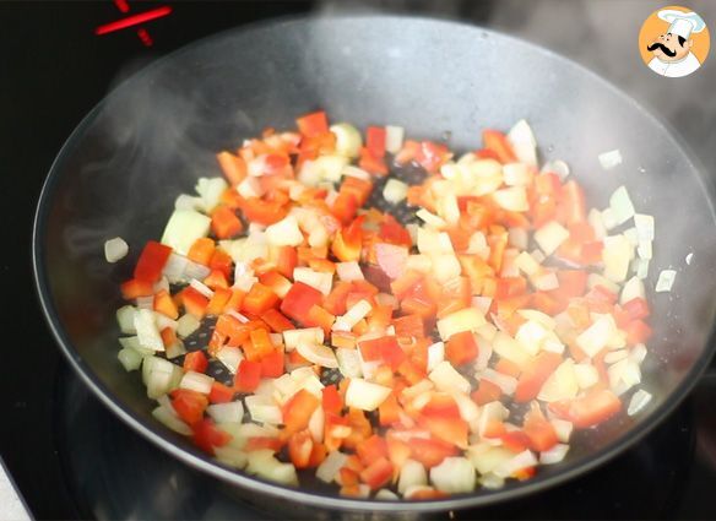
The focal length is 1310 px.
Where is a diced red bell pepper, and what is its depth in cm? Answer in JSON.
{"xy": [587, 408], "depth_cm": 48.8}
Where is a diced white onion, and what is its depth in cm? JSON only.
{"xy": [185, 229], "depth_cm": 54.6}
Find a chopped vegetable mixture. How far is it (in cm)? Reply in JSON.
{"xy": [391, 313], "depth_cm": 52.1}
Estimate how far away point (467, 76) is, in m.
0.580
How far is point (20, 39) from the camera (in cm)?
61.4
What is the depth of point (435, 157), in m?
0.578
